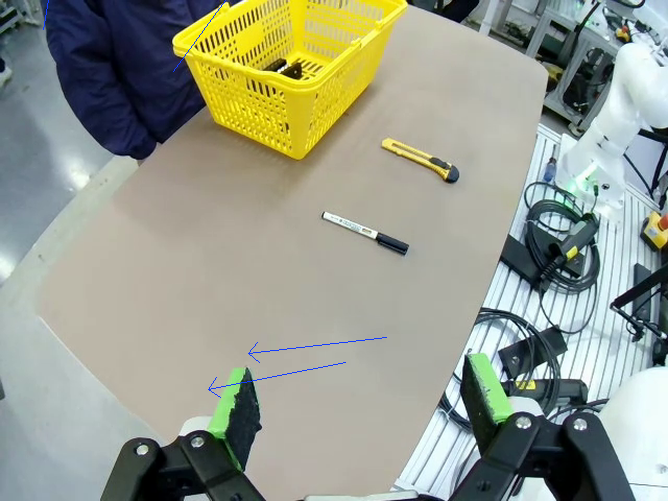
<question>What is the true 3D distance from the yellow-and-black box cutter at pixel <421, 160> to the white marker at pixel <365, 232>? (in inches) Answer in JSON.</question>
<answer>{"estimate_in": 7.1}</answer>
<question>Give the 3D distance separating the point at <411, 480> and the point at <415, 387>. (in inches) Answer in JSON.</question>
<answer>{"estimate_in": 7.8}</answer>
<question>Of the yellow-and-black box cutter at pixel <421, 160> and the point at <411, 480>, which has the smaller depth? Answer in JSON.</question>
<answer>{"estimate": "point at <411, 480>"}</answer>
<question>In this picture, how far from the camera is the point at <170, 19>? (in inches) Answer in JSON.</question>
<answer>{"estimate_in": 23.1}</answer>
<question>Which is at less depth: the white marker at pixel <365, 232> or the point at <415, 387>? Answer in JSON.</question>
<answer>{"estimate": "point at <415, 387>"}</answer>
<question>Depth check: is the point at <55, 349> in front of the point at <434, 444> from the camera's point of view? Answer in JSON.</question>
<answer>{"estimate": false}</answer>
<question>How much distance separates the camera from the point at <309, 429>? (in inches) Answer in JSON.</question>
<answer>{"estimate_in": 16.8}</answer>
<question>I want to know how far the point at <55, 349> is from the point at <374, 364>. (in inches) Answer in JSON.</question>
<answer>{"estimate_in": 56.9}</answer>
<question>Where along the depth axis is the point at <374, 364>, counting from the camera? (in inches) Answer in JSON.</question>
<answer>{"estimate_in": 18.6}</answer>
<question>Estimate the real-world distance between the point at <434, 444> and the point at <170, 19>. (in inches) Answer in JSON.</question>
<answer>{"estimate_in": 35.6}</answer>
